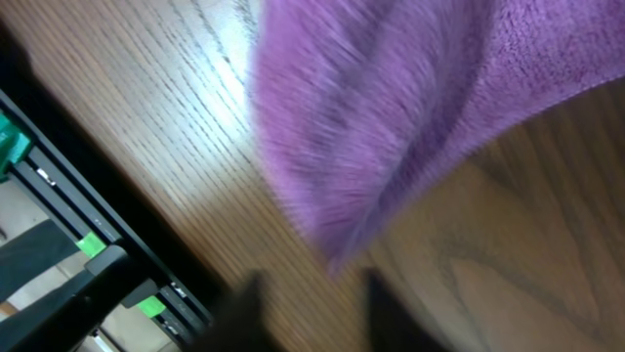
How far ahead of the fingertips, along the approach axis, is the purple cloth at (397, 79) (meters)? Format: JSON
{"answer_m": 0.077}
Please state the horizontal and vertical adjustment that aligns the gripper's axis with the purple cloth. Report lengths in meters. Format: JSON Count left and up as positive.
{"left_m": -0.040, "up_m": 0.051}
